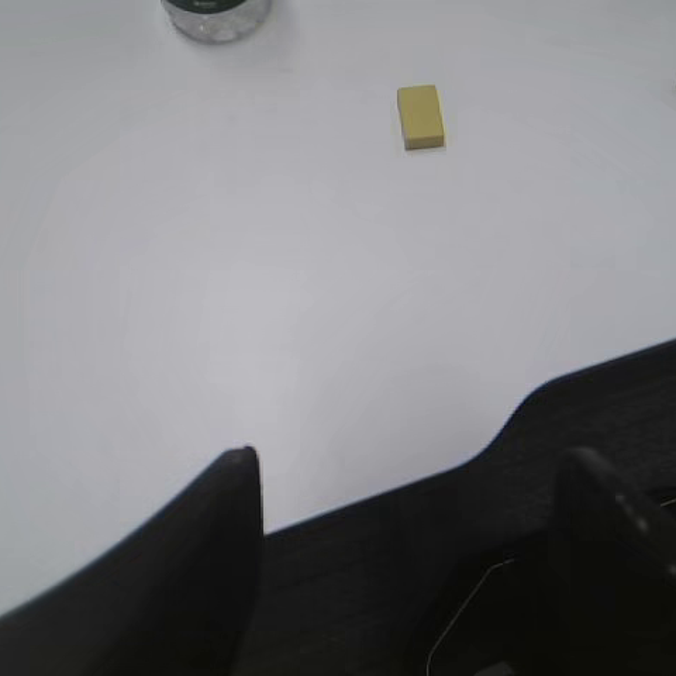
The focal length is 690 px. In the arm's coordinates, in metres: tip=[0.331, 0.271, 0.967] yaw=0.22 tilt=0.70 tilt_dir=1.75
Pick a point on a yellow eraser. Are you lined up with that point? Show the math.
Yellow eraser: pixel (420, 102)
Going straight down, the gripper lands at: (368, 548)
Error right in the image ≈ 0.019 m
Error up in the image ≈ 0.221 m
Image right, in the arm's axes = (cos(yaw), sin(yaw)) = (cos(0.22), sin(0.22)) = (0.976, 0.218)
Image up, in the arm's axes = (-sin(yaw), cos(yaw)) = (-0.218, 0.976)
Move = error right × image right + error up × image up = 0.019 × (0.976, 0.218) + 0.221 × (-0.218, 0.976) = (-0.030, 0.220) m
Goal = tip + move = (0.331, 0.271) + (-0.030, 0.220) = (0.301, 0.491) m
Length of the move = √((-0.030)² + 0.220²) = 0.222 m
Lined up (within 0.02 m)? 0.222 ≥ 0.02, so no
